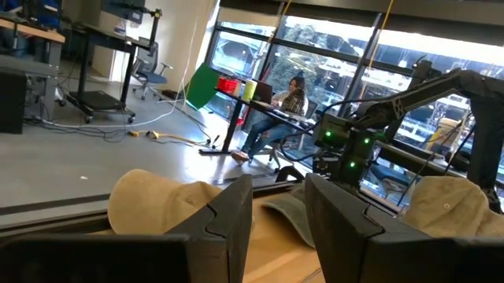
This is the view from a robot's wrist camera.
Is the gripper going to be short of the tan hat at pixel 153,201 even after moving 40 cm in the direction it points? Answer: No
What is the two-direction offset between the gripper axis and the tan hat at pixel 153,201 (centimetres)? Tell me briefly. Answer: I'd say 14.8 cm left and 13.5 cm down.
